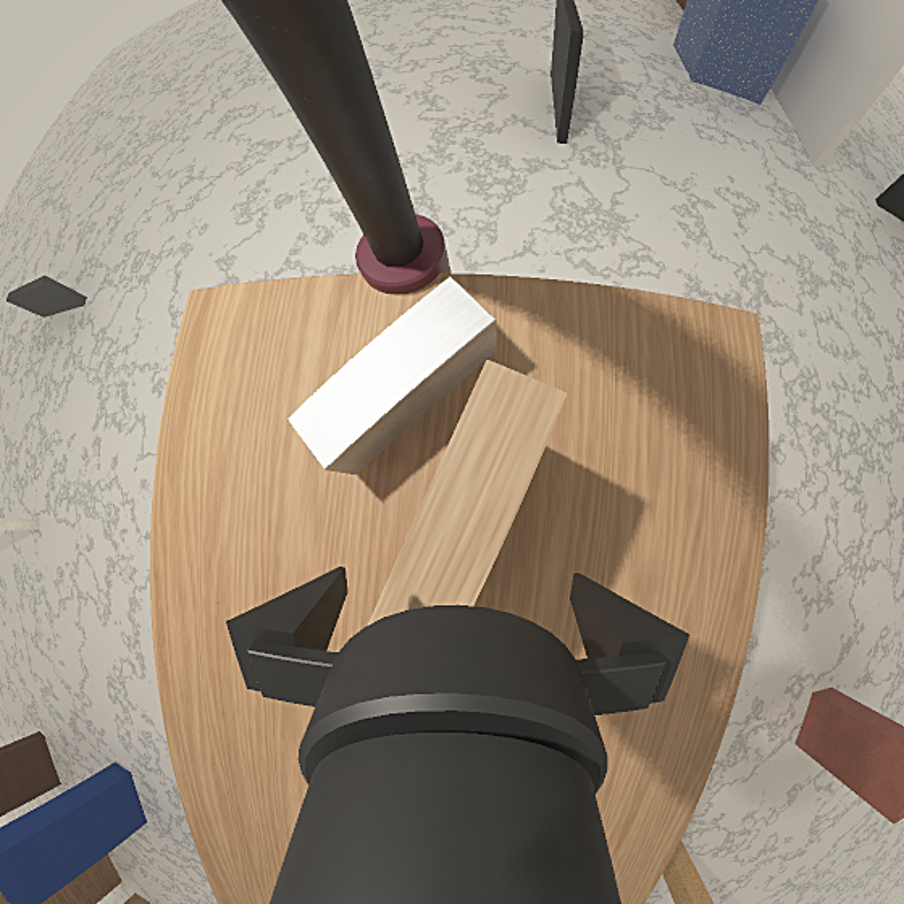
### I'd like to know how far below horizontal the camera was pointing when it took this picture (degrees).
82

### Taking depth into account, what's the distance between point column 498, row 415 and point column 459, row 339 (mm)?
122

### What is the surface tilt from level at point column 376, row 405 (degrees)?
1

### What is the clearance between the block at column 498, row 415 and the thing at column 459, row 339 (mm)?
43

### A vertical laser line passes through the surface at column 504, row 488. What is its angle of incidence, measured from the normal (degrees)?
0

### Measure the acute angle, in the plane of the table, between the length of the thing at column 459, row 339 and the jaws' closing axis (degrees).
43

